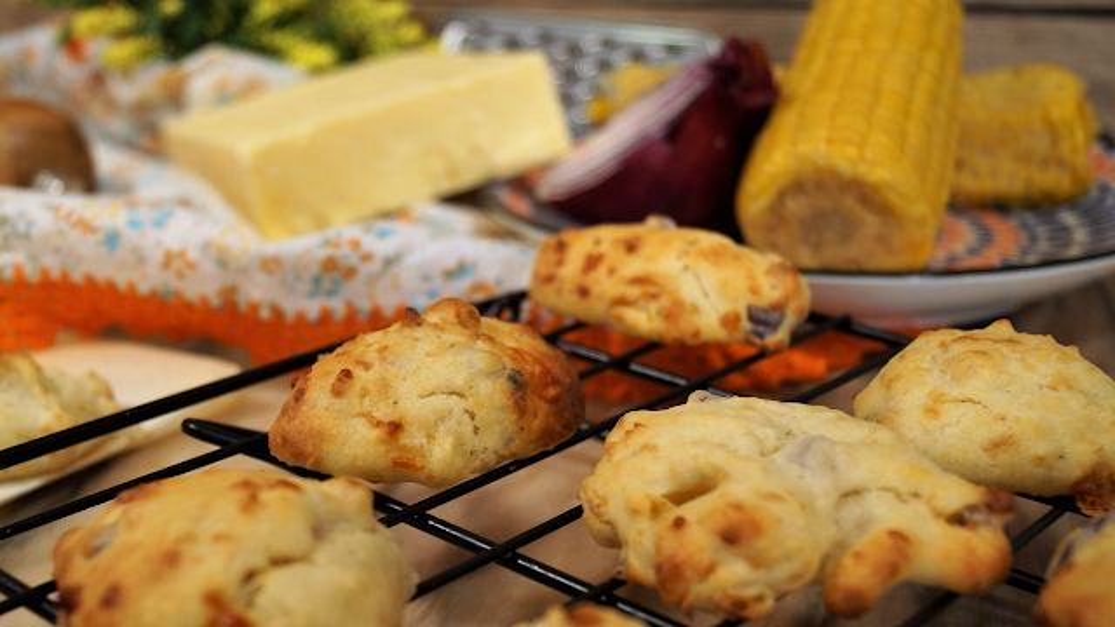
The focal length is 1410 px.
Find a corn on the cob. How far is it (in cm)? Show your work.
Pixel: (1023, 136)
Edges: (976, 204), (1068, 72)
Apparent size = √((1068 − 976)² + (204 − 72)²) = 161 px
True size ≈ 4.4 cm
Depth = focal length × true size / apparent size = 1410 × 4.4 / 161 = 38.5 cm
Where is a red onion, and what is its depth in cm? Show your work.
Pixel: (671, 148)
Edges: (568, 215), (772, 80)
Apparent size = √((772 − 568)² + (215 − 80)²) = 245 px
True size ≈ 6.5 cm
Depth = focal length × true size / apparent size = 1410 × 6.5 / 245 = 37.4 cm
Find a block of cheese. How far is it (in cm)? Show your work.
Pixel: (375, 136)
Edges: (180, 164), (560, 105)
Apparent size = √((560 − 180)² + (164 − 105)²) = 385 px
True size ≈ 11.4 cm
Depth = focal length × true size / apparent size = 1410 × 11.4 / 385 = 41.8 cm
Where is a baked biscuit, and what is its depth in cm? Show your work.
Pixel: (784, 507)
Edges: (582, 486), (1007, 542)
Apparent size = √((1007 − 582)² + (542 − 486)²) = 429 px
True size ≈ 6.9 cm
Depth = focal length × true size / apparent size = 1410 × 6.9 / 429 = 22.7 cm
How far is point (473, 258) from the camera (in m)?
0.354
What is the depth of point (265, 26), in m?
0.511
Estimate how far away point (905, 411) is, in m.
0.250
